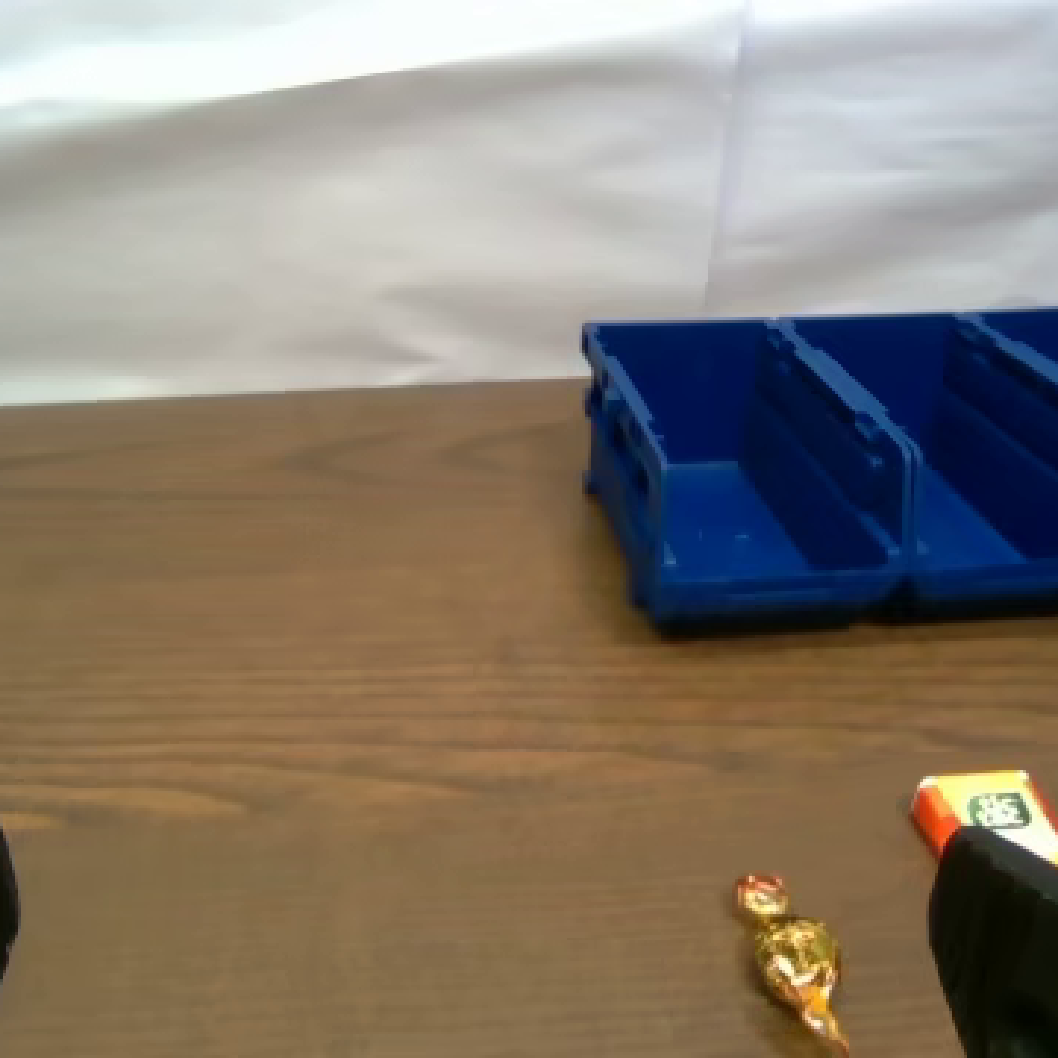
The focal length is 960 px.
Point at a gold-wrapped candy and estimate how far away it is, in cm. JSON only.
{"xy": [797, 950], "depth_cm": 25.7}
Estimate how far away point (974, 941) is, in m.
0.08
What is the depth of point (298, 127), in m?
0.53
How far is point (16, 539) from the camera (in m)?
0.47
